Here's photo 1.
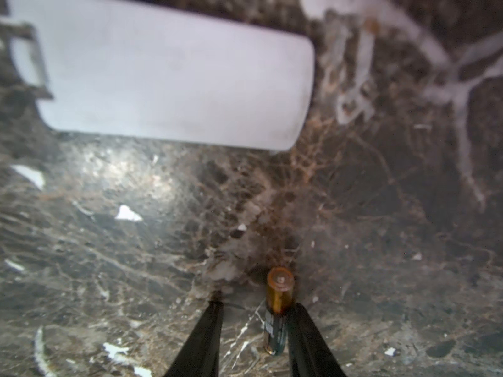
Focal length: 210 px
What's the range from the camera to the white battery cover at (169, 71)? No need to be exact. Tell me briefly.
About 48 mm from the camera.

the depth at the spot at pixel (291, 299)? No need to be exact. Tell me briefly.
Estimated at 86 mm.

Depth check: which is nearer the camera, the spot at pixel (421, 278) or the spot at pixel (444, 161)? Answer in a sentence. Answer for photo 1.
It's the spot at pixel (444, 161).

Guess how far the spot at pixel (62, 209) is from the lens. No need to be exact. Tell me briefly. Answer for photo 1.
Estimated at 69 mm.

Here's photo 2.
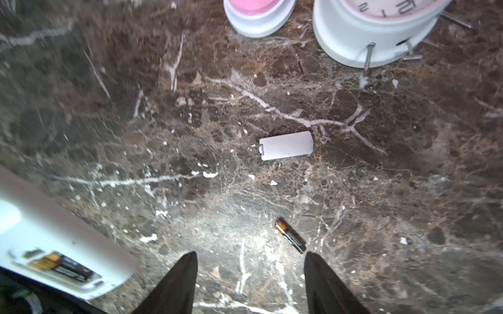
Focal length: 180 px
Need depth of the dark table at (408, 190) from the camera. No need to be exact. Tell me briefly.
Approximately 186 mm.

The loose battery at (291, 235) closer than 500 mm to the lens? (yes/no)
yes

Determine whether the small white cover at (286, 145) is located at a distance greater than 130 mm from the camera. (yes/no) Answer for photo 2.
yes

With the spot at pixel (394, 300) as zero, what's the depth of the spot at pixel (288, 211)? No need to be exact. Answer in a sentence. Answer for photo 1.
That's about -23 mm.

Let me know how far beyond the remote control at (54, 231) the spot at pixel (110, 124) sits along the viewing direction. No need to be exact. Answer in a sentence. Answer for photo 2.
It's 155 mm farther away.

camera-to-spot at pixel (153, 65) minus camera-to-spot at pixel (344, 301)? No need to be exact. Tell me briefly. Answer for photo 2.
Something like 190 mm.

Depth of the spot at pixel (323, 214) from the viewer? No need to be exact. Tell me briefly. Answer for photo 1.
Somewhere near 74 mm.

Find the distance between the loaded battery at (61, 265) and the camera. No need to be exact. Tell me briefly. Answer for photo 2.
Maybe 132 mm.

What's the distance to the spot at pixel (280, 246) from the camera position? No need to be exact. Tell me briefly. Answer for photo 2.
Estimated at 219 mm.

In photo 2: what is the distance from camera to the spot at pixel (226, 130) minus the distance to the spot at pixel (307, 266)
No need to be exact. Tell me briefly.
Around 141 mm, I think.

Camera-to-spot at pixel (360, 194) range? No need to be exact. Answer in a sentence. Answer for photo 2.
It's 197 mm away.

